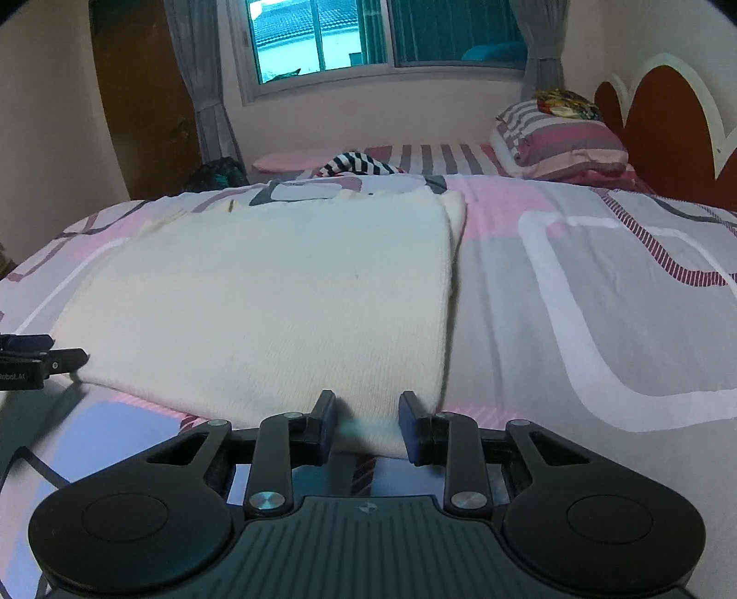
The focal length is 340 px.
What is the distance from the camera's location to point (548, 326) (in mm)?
188

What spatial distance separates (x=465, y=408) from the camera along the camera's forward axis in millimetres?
153

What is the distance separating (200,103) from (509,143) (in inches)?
65.38

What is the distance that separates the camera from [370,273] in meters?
0.25

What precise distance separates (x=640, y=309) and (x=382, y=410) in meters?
0.20

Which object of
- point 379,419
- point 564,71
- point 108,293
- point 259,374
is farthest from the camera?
point 564,71

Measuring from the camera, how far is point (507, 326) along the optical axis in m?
0.19

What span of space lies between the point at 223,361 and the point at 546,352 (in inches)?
7.40

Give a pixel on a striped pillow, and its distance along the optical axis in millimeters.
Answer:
(561,134), 984 millimeters

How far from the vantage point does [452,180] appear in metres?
0.40

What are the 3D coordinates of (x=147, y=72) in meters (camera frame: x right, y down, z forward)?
(-1.442, -1.585, 1.412)

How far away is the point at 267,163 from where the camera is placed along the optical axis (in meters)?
1.61

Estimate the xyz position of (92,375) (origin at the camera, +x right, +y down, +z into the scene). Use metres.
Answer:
(-0.204, 0.043, 0.188)

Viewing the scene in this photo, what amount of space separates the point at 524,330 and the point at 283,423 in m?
0.15

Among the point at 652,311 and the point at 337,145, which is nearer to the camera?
the point at 652,311

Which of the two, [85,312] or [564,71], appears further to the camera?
[564,71]

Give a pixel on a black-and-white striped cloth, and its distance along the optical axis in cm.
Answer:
(354, 166), 86.6 cm

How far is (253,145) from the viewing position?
5.857 ft

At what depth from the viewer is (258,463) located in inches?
2.73
